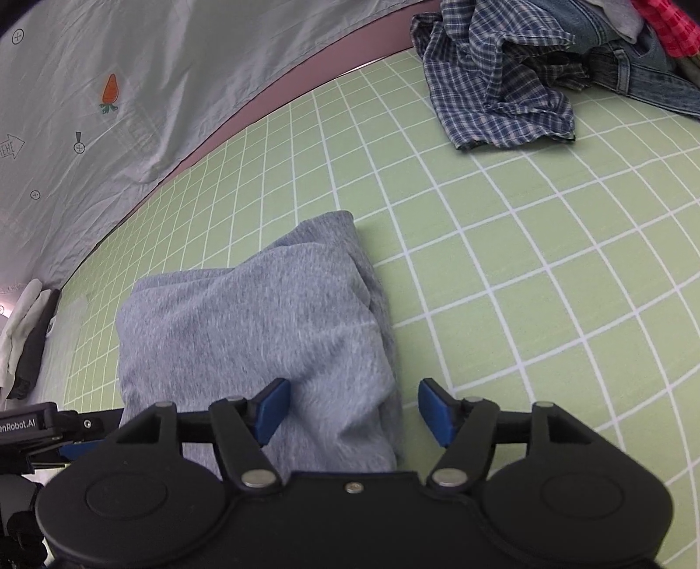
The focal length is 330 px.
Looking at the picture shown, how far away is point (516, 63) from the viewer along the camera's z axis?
19.7cm

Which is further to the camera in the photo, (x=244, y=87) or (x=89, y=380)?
(x=244, y=87)

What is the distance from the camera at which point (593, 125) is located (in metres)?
0.194

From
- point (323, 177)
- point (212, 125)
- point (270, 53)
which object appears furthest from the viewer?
point (212, 125)

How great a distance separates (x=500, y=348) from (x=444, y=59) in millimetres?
308

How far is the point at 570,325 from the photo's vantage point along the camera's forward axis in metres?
0.149

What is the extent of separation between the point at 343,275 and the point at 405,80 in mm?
320

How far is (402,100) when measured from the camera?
1.006 feet

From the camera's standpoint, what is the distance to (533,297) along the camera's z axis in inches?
6.49

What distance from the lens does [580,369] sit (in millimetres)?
137

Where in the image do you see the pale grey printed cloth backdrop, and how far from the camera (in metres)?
(131, 88), 0.337 metres

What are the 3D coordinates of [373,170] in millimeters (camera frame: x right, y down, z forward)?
(15, -116, 267)

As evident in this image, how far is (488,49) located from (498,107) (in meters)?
0.055

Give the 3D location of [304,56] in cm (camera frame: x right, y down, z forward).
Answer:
(-7.9, -37.5, 38.6)

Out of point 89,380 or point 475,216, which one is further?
point 89,380

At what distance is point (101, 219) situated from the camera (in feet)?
1.731

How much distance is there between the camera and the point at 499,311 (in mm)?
170
